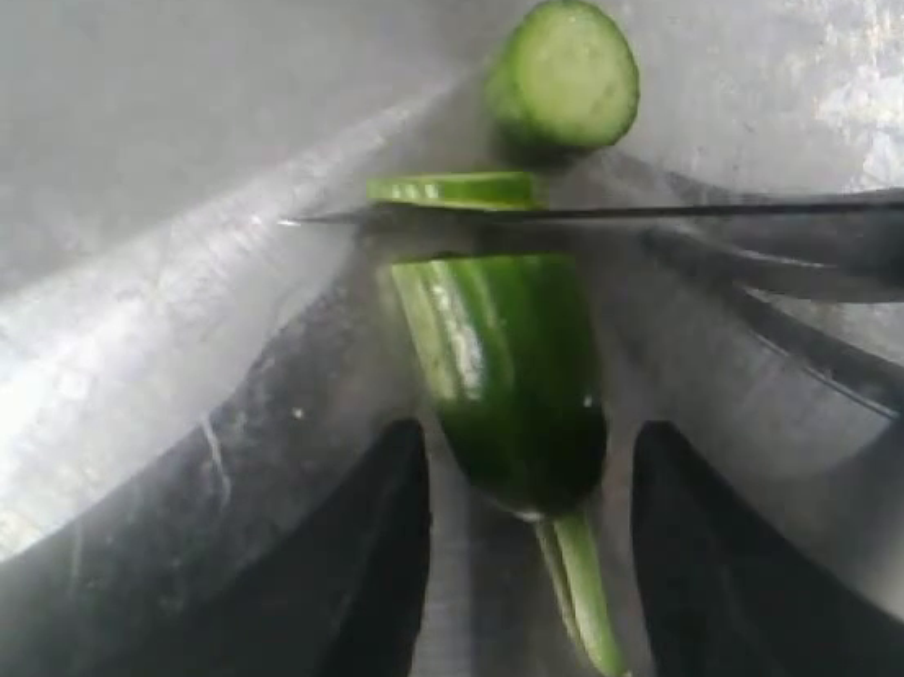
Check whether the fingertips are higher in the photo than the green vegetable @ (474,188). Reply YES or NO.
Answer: NO
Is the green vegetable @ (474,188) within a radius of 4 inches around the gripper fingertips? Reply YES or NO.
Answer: YES
